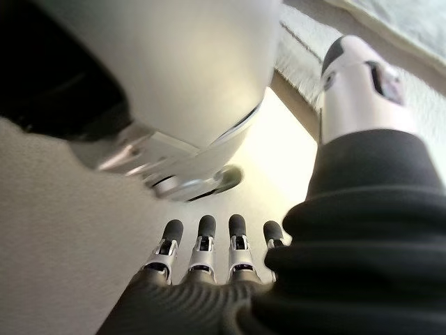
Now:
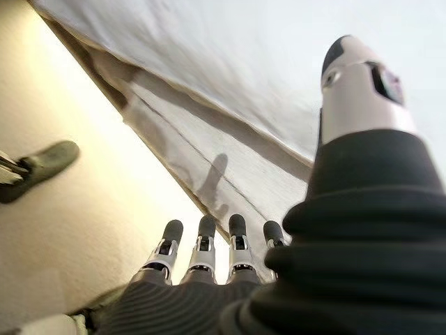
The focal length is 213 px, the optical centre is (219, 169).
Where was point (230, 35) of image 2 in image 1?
out of view
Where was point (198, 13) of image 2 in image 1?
out of view
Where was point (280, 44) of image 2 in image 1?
out of view
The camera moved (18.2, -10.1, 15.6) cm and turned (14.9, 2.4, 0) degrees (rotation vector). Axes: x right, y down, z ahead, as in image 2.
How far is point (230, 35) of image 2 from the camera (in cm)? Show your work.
Same point in image 1: out of view, so can't triangulate
Depth ≈ 19.3 cm
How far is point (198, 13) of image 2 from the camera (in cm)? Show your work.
Same point in image 1: out of view, so can't triangulate
Depth ≈ 19.7 cm
